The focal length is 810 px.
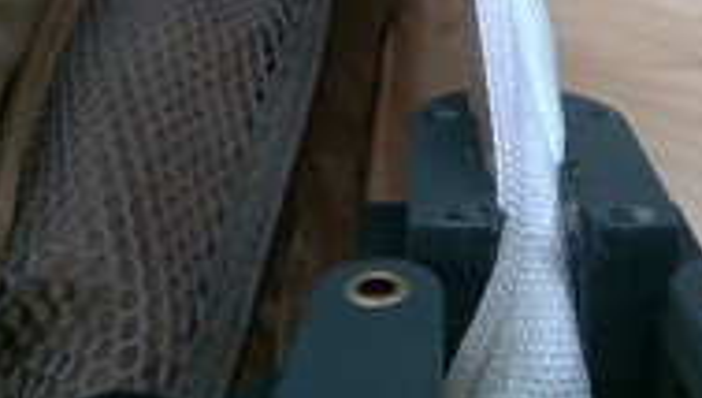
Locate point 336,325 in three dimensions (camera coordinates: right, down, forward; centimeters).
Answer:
(-0.1, 1.0, 6.8)

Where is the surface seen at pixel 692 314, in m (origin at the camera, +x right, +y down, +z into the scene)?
(0.029, 0.010, 0.067)

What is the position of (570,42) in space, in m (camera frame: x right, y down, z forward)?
(0.074, -0.053, 0.263)

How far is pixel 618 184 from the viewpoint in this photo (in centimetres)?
8.2

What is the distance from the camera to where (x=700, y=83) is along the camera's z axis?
0.777 ft

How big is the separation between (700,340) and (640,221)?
1.4 cm

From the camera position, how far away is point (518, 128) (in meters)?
0.090

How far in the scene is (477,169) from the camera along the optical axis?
0.091m

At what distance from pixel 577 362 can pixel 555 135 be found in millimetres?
25

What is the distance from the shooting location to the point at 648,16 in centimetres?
25.7

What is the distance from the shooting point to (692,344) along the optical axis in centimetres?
6.6

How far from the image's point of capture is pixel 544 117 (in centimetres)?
9.1

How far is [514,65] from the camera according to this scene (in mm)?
93

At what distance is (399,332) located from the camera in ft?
0.218

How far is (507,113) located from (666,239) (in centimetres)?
2.4
